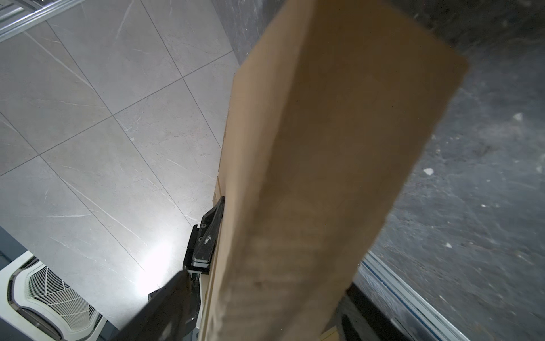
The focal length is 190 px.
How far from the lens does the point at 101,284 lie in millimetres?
754

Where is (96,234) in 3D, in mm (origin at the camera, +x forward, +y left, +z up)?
(701, 599, -218)

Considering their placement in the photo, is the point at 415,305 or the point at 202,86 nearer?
the point at 415,305

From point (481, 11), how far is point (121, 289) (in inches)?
43.02

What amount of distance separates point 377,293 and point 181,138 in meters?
0.689

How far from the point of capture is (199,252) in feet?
0.794

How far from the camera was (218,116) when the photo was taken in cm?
69.2

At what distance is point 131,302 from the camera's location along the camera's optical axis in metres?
0.803

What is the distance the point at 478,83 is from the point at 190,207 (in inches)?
30.77

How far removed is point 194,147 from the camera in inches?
27.56

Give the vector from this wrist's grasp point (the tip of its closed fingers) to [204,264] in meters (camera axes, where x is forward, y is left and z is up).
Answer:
(0.162, 0.073, -0.067)

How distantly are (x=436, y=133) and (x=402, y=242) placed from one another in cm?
15.5

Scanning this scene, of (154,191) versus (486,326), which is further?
(154,191)

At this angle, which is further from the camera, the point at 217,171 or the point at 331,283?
the point at 217,171

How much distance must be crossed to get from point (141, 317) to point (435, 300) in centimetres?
31.3

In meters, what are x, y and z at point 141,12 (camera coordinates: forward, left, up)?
(0.571, 0.354, 0.442)

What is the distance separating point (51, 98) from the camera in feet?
1.884

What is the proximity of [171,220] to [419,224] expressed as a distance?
2.516ft

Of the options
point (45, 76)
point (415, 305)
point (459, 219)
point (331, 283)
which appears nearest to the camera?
point (331, 283)

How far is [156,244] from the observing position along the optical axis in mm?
762

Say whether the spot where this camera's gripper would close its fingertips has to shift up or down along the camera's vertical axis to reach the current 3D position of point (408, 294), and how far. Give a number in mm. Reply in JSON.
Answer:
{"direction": "down", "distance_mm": 120}

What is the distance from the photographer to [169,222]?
750 millimetres

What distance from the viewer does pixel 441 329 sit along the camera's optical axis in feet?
0.807

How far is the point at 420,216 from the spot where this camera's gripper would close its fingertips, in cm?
17.9

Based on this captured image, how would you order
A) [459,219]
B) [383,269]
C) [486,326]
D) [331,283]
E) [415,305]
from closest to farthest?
[331,283] → [459,219] → [486,326] → [415,305] → [383,269]

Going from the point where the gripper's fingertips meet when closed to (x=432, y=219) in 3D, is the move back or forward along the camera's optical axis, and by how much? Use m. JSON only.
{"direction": "forward", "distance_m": 0.077}

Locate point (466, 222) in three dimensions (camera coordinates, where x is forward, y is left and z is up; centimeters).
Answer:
(14.2, -15.4, -3.6)
